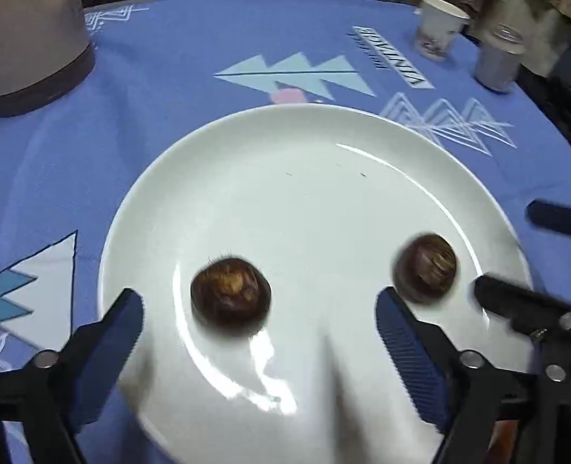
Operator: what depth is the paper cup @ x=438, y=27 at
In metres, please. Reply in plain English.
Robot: The range from the camera to the paper cup @ x=438, y=27 is 0.359 m.
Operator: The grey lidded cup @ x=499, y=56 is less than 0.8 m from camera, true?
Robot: yes
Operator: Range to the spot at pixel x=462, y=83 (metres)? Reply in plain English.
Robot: The estimated depth of the spot at pixel x=462, y=83 from the camera is 0.375 m.
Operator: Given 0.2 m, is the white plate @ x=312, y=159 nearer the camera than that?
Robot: no
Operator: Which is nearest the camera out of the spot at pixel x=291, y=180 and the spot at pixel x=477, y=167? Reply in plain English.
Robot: The nearer to the camera, of the spot at pixel x=291, y=180 and the spot at pixel x=477, y=167, is the spot at pixel x=291, y=180.
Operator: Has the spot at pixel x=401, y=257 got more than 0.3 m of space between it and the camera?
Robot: no
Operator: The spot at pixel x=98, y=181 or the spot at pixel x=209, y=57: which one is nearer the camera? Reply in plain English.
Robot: Measured from the camera, the closer of the spot at pixel x=98, y=181 and the spot at pixel x=209, y=57 is the spot at pixel x=98, y=181.
